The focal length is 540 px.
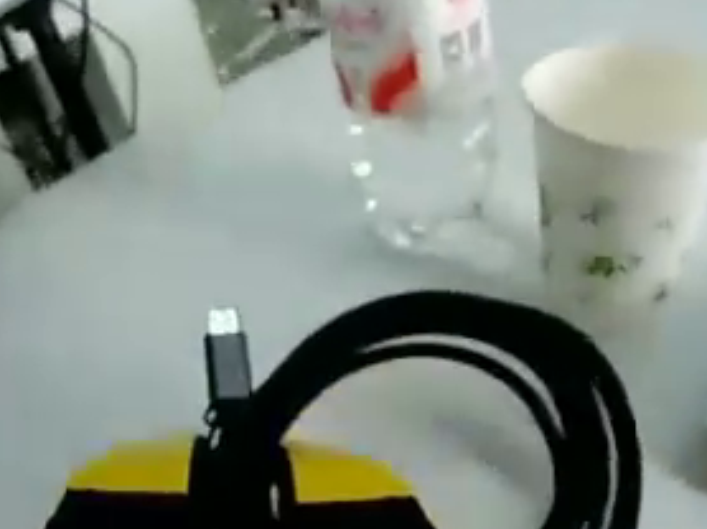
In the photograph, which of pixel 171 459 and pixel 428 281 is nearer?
pixel 171 459

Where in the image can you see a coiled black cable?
[553,415]

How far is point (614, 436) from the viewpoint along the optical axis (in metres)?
0.134

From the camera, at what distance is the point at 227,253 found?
245mm

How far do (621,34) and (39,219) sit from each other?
449 mm

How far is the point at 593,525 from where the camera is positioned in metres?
0.122

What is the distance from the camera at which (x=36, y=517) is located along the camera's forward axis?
0.147 meters

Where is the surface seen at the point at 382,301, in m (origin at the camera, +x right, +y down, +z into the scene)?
(0.008, 0.010, 0.147)

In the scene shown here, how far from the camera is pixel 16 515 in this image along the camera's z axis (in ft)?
0.485

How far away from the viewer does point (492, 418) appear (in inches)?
6.39

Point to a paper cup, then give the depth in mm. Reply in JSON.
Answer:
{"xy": [631, 171], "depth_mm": 127}

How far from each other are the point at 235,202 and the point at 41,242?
0.122 metres

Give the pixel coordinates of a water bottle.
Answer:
(413, 39)

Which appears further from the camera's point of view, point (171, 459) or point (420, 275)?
point (420, 275)

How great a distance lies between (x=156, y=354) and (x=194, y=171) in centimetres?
14.3

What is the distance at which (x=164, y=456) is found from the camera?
9.7 cm

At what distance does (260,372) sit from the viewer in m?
0.190

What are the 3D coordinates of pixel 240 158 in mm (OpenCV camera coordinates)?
(-66, -63, 311)

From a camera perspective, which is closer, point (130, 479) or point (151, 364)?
point (130, 479)

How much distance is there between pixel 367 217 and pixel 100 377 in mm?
136
